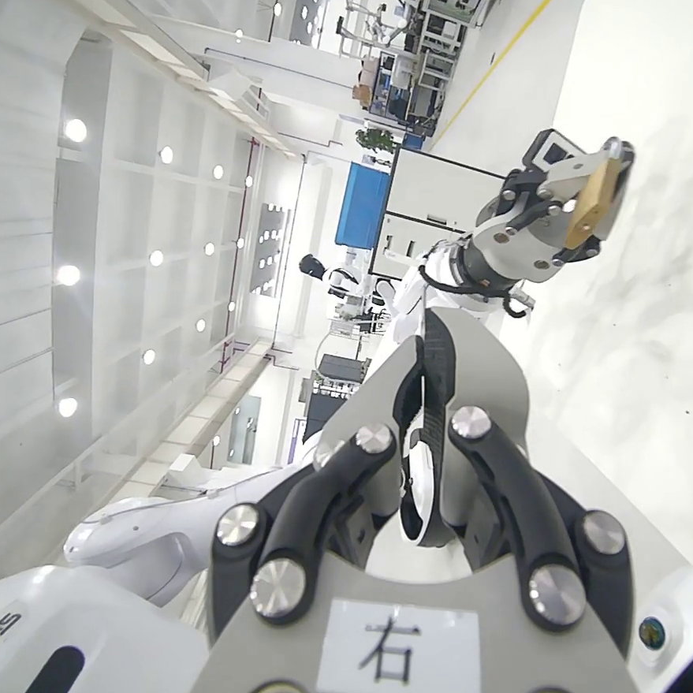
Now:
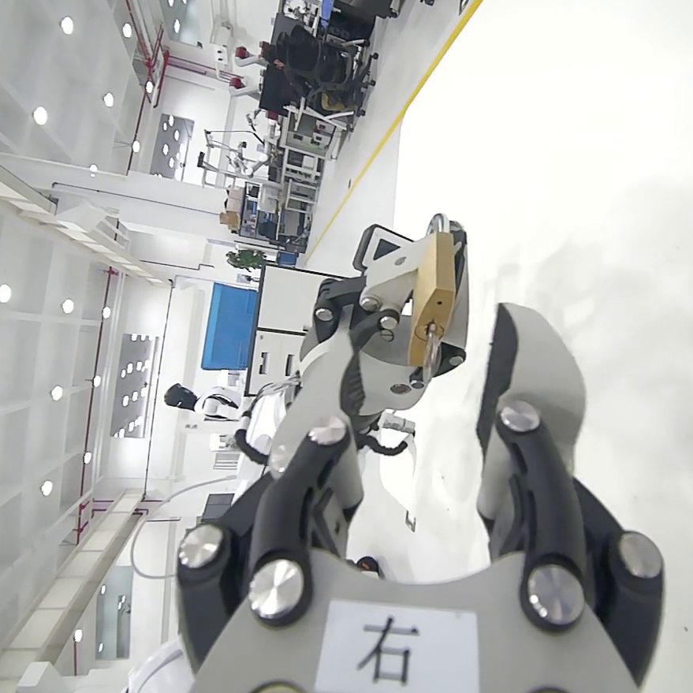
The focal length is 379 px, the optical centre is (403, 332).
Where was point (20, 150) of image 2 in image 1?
[176, 12]
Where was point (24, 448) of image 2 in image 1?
[184, 293]
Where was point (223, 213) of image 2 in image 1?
[356, 87]
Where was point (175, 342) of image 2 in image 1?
[304, 216]
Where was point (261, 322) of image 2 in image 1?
[389, 206]
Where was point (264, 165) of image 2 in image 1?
[402, 32]
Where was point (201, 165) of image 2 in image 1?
[339, 31]
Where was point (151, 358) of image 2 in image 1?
[284, 228]
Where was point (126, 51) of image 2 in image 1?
out of view
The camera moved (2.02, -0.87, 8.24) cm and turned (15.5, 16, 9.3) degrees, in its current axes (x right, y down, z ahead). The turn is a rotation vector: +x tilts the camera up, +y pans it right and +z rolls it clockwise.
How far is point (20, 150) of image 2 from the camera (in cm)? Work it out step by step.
Same point in image 1: (176, 12)
Lens distortion: too large to triangulate
Depth by eye ~ 322.4 cm
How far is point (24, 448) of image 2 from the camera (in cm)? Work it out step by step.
Same point in image 1: (184, 293)
Lens distortion: too large to triangulate
Depth by eye ~ 367.7 cm
